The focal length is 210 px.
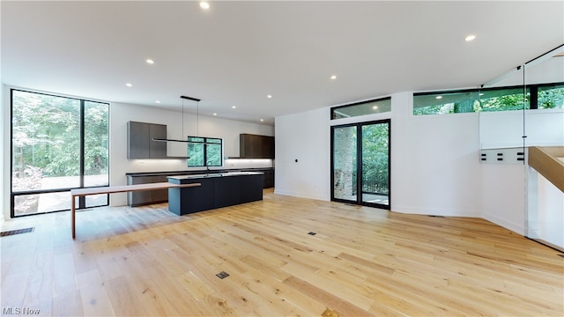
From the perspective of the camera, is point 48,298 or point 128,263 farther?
point 128,263

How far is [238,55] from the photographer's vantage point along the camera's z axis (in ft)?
10.5

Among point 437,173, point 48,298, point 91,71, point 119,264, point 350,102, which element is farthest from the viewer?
point 350,102

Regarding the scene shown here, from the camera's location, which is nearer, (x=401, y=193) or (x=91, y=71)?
(x=91, y=71)

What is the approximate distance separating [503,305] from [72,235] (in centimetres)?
570

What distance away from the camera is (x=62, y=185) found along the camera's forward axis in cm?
514

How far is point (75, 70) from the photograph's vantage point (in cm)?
364

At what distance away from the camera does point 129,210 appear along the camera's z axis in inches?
212

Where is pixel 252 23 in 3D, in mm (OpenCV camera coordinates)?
(-340, -1558, 2406)

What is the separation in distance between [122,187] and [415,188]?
6.37 m

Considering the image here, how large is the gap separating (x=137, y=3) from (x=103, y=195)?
220 inches

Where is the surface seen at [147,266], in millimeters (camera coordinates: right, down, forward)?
(-1635, 1314, 2543)

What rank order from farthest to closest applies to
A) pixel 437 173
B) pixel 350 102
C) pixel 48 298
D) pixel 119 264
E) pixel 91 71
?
pixel 350 102 → pixel 437 173 → pixel 91 71 → pixel 119 264 → pixel 48 298

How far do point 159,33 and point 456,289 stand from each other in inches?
173

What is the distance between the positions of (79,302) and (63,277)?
0.69 metres

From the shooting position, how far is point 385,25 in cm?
245

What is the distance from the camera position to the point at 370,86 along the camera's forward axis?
4.64 meters

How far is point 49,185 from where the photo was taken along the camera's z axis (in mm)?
4973

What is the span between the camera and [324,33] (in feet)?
8.55

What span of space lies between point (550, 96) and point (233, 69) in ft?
20.0

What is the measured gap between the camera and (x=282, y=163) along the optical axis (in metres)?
7.88

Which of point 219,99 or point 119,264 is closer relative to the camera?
point 119,264

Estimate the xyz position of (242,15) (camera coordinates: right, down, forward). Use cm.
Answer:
(-43, -156, 227)
